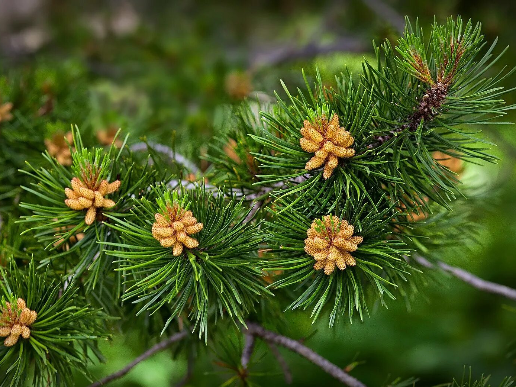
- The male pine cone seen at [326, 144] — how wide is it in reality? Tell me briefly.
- Roughly 0.029 m.
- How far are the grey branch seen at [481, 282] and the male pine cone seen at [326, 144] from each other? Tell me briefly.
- The distance is about 0.193 m.
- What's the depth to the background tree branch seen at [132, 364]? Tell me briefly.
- Approximately 0.333 m.
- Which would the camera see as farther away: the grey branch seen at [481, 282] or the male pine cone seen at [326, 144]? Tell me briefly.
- The grey branch, by depth.
